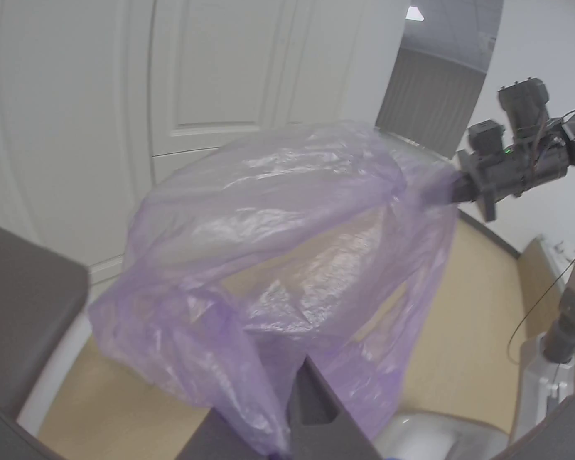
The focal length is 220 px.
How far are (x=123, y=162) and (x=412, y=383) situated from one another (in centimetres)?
108.1

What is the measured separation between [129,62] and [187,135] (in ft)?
0.77

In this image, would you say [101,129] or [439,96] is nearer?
[101,129]

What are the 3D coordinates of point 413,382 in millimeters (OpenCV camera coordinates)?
(432, 514, 576)

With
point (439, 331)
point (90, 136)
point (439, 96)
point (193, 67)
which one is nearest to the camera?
point (90, 136)

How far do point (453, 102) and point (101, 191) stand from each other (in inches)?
266.52

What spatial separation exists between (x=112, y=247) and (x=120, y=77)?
1.490ft

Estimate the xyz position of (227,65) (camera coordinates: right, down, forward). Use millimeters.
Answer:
(-152, -429, 465)

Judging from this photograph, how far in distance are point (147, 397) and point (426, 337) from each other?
0.98 metres

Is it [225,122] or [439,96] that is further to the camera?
[439,96]

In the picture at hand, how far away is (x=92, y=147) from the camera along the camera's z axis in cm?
35.5

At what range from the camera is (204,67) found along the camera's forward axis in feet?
1.41

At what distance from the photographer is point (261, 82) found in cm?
56.6

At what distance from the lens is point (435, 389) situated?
0.53m

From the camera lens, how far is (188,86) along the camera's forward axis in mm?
435

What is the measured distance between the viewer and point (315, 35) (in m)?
0.57

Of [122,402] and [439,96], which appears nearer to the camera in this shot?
[122,402]

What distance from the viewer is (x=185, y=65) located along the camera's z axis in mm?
396

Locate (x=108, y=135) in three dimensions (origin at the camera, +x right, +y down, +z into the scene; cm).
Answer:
(-40.0, -21.4, 36.7)

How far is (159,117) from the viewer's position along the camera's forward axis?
432 millimetres

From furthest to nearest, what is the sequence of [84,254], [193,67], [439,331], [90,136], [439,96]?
1. [439,96]
2. [439,331]
3. [84,254]
4. [193,67]
5. [90,136]

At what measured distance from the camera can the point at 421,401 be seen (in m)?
0.51

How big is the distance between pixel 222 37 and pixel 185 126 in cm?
24.7
